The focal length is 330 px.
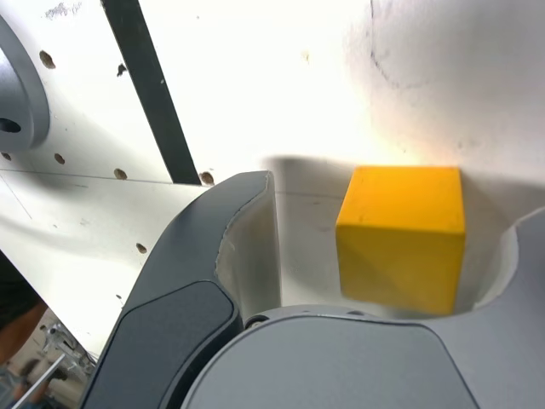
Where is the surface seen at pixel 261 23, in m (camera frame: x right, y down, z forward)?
(-0.003, -0.067, 0.123)

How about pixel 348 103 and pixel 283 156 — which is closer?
pixel 348 103

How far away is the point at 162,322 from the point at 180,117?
0.118 m

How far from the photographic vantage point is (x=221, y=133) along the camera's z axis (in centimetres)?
15.9

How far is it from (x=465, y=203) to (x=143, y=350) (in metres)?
0.129

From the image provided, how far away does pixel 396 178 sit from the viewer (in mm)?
128

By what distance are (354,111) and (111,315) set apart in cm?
33.9

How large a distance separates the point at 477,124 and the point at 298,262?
11.3 centimetres

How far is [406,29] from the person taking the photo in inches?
4.22

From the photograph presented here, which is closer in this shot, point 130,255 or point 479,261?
point 479,261

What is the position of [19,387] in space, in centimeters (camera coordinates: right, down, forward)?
(-255.1, 185.2, 335.8)

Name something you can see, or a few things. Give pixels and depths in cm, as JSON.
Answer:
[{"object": "yellow cube", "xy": [402, 234], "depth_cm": 10.7}]

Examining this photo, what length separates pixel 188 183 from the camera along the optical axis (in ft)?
0.617

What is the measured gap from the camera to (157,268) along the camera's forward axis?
0.265 feet

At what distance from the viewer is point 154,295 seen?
74 mm

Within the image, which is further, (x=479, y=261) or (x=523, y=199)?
(x=479, y=261)

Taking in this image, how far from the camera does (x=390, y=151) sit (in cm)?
13.3

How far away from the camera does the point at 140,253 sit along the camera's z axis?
0.254 meters
